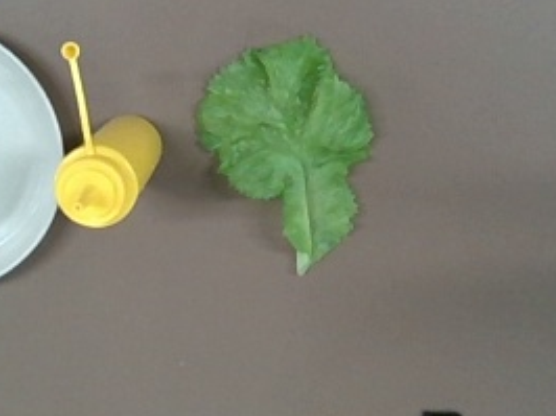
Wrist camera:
Operator: The green lettuce leaf seen at (287, 130) is the target. Which way does the yellow squeeze bottle seen at (105, 172) have to move in the image to reach it, right or left?
Robot: right
Operator: Quick check: is the green lettuce leaf seen at (287, 130) less than 21 centimeters wide? Return a boolean.
Robot: true
